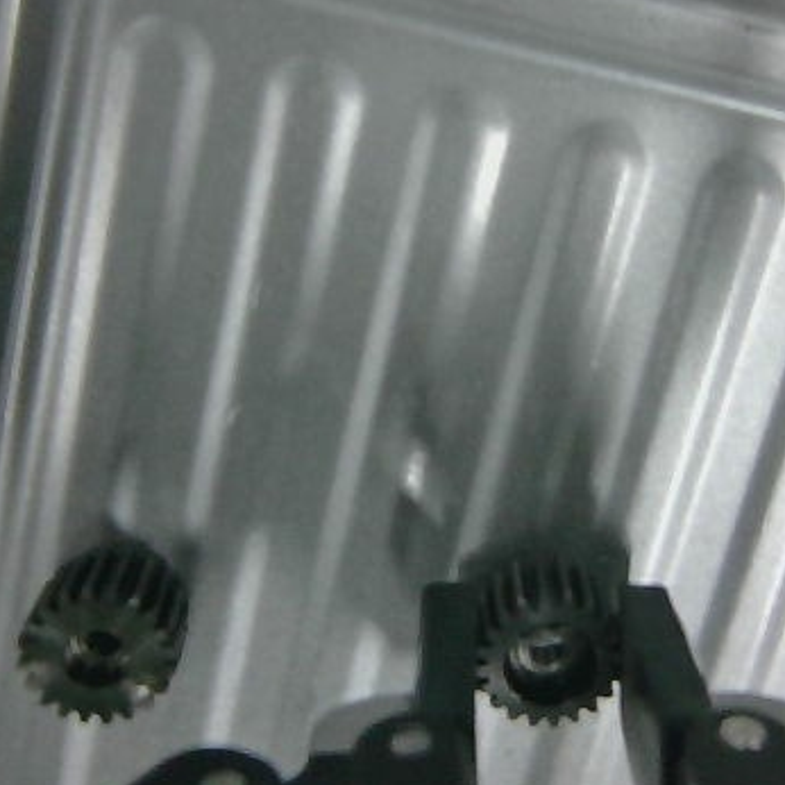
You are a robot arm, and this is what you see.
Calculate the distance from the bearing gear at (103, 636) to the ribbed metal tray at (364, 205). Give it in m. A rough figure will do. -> approximately 0.07 m
